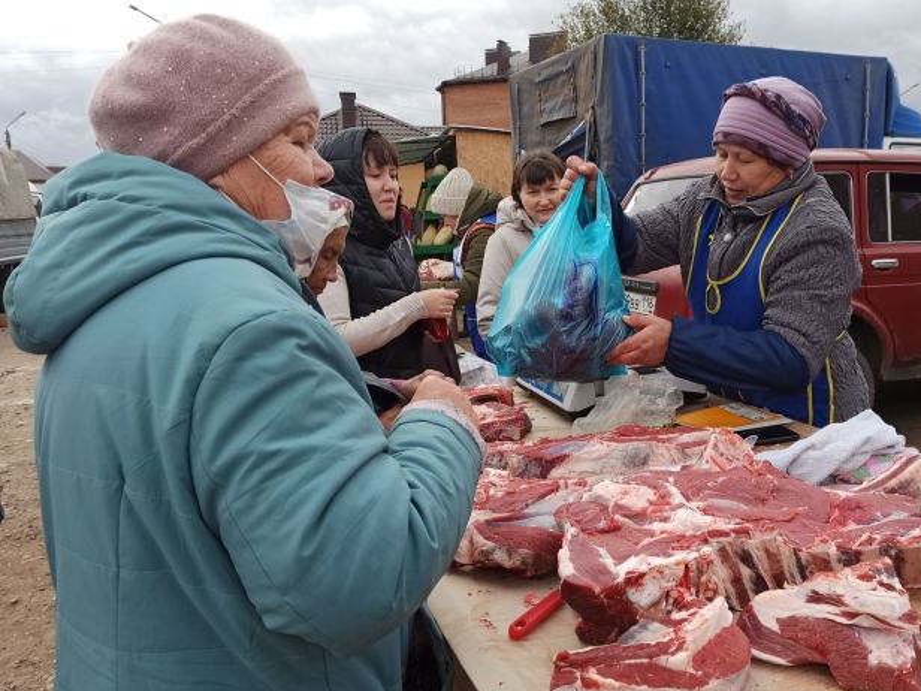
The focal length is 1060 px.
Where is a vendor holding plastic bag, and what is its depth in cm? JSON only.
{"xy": [754, 265], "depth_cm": 220.8}
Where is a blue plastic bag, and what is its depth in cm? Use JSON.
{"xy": [564, 298], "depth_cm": 210.6}
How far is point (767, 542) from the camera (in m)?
1.62
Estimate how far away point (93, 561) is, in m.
1.24
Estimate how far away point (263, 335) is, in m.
1.16
